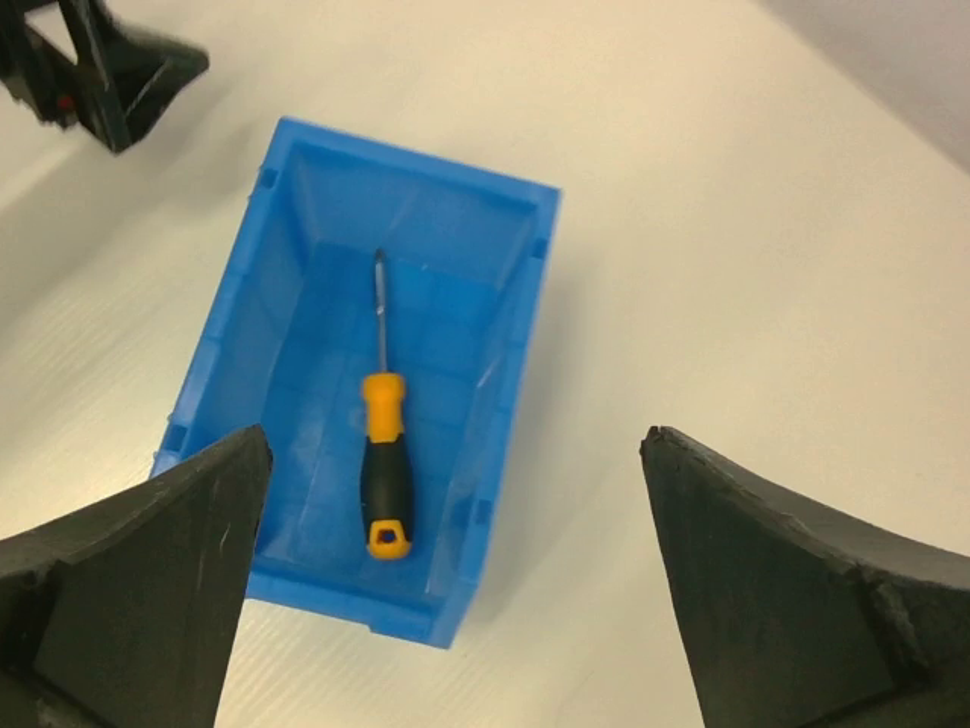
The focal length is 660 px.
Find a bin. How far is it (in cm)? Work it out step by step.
Position in the image: (232, 357)
Opposite edges: (295, 606), (414, 151)
Size in pixels = √((414 - 295)² + (606 - 151)²) = 470 px
Physical size ≈ 24.6 cm
Depth = focal length × physical size / size in pixels = 660 × 24.6 / 470 = 34.5 cm
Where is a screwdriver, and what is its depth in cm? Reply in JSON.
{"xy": [382, 457], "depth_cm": 38.4}
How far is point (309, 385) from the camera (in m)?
0.41
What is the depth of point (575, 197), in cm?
46.8
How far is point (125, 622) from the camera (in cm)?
8.6
